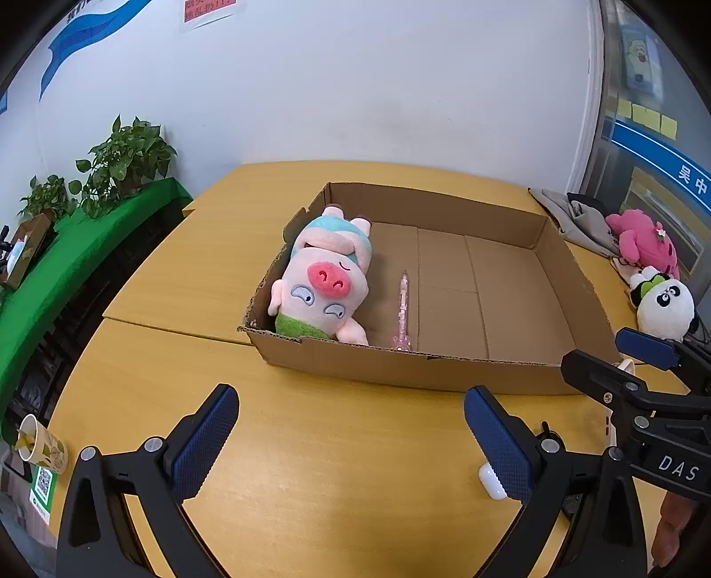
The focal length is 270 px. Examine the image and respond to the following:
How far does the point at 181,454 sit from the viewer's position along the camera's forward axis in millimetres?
61

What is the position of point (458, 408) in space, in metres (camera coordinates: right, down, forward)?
(0.113, 0.109, 0.265)

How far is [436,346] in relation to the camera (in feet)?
1.03

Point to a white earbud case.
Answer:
(491, 483)

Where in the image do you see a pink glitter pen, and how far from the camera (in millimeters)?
[402, 311], 344 millimeters

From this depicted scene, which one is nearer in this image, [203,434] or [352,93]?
[203,434]

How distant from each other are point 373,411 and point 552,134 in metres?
1.05

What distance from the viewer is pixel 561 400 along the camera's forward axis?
261 millimetres

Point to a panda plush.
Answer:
(665, 305)

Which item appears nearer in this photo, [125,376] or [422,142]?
[125,376]

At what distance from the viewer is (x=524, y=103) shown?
0.59m

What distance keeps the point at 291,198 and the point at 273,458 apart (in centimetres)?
56.6

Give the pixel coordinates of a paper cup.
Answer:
(40, 445)

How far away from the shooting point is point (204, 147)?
0.82 metres

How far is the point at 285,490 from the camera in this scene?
205 mm

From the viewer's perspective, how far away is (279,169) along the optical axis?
0.80m

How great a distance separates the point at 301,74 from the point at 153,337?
0.85 meters

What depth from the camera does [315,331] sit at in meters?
0.26

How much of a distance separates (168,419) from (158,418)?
16 millimetres

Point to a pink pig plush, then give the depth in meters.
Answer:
[322, 285], 0.240 meters

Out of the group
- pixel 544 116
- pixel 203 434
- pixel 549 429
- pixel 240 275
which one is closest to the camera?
pixel 203 434

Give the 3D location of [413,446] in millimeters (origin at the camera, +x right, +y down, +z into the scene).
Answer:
(59, 135, 240)

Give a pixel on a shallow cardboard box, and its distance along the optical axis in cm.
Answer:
[533, 378], 23.0 cm
